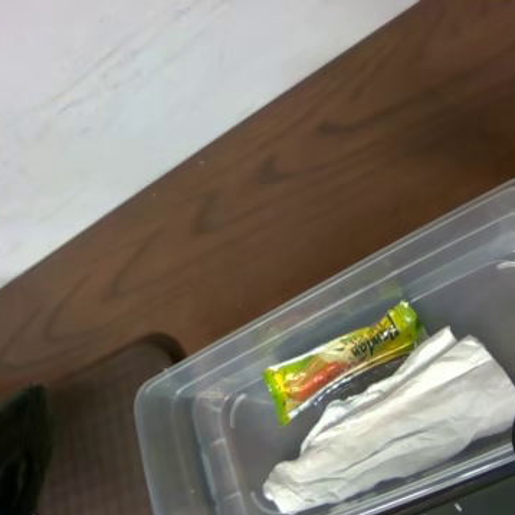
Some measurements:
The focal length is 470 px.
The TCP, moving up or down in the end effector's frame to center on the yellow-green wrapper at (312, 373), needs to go 16.3 centimetres down.
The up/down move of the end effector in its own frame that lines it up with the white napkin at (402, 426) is 17.4 centimetres down.
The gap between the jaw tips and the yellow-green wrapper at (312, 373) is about 27.7 centimetres.
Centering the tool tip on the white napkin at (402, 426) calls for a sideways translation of 8.6 centimetres right.
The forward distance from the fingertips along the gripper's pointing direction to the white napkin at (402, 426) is 17.8 centimetres.
